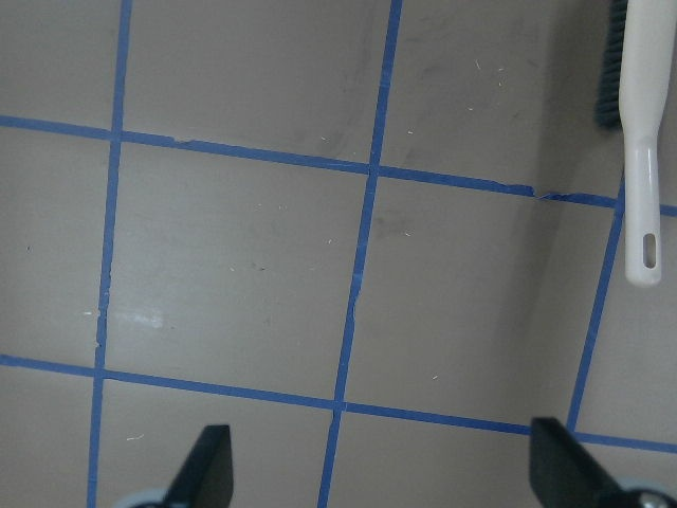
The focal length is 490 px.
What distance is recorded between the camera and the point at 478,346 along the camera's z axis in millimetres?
486

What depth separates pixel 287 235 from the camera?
1.545 feet

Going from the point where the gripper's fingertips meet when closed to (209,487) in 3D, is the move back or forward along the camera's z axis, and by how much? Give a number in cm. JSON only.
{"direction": "back", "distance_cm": 3.7}

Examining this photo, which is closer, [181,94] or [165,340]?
[181,94]

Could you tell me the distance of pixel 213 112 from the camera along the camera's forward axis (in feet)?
1.490

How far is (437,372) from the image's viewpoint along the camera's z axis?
491mm

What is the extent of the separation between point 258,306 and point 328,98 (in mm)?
208

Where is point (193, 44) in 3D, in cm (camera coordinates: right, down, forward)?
(-13.3, -19.1, 44.5)

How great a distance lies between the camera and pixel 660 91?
394mm

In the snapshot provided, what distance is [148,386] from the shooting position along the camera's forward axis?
1.634 feet

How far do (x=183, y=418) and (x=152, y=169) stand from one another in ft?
0.826

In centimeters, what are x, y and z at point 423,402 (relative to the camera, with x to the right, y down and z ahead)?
(8.5, 14.8, 49.6)

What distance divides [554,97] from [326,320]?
0.974 feet

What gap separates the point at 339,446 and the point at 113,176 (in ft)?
1.140

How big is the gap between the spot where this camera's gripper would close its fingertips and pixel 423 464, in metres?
0.388

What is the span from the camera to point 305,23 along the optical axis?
0.441 metres

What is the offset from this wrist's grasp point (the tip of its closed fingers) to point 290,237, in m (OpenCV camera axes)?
(-0.059, -0.075, 0.311)

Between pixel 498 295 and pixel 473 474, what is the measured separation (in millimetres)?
191

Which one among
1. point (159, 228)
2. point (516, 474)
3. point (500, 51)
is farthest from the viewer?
point (516, 474)

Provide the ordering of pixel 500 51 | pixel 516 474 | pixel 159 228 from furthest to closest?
pixel 516 474, pixel 159 228, pixel 500 51

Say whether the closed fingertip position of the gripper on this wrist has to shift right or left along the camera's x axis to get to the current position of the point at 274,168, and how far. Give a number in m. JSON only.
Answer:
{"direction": "left", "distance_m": 0.073}

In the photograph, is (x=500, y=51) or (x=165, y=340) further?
(x=165, y=340)

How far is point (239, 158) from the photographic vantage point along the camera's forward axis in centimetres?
46.0

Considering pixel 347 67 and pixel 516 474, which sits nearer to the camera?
pixel 347 67

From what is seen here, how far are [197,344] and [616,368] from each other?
0.418 metres

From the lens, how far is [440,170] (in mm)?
459

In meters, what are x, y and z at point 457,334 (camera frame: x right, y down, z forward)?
(0.116, 0.078, 0.484)
